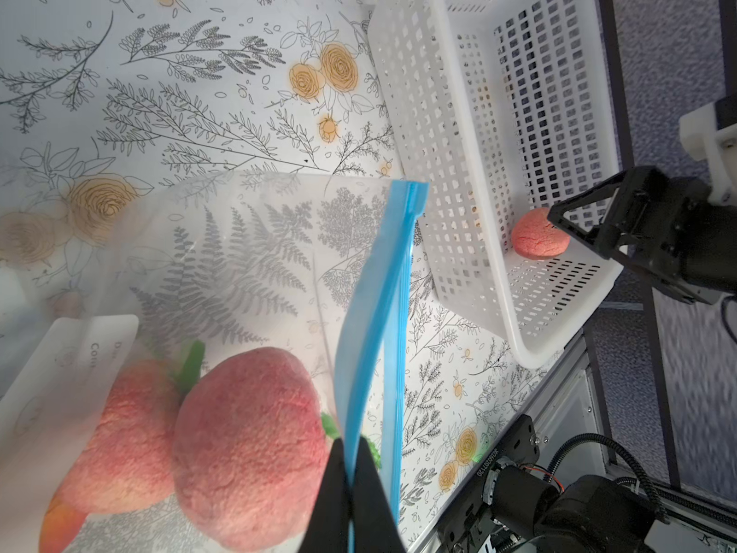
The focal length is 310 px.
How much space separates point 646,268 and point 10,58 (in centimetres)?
42.8

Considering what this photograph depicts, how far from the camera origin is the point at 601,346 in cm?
56.5

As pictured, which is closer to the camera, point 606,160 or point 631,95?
point 606,160

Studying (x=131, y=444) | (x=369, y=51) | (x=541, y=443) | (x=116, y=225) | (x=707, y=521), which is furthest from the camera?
(x=707, y=521)

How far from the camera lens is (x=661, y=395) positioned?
528 mm

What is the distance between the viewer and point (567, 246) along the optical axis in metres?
0.39

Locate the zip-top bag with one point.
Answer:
(261, 249)

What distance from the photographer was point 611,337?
54.6 cm

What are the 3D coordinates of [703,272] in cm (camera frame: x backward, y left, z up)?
(-23.8, -23.5, 0.3)

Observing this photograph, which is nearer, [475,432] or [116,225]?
[116,225]

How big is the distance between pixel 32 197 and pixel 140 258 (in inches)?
2.28

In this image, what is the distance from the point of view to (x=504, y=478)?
0.38 m

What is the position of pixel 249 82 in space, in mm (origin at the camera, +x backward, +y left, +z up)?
(-226, 90, 136)

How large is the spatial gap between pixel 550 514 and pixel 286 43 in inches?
18.78

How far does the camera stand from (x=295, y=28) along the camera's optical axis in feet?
0.81

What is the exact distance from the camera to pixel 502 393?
0.42 meters

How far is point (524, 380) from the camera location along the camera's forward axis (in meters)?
0.46

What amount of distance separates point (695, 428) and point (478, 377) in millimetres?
394
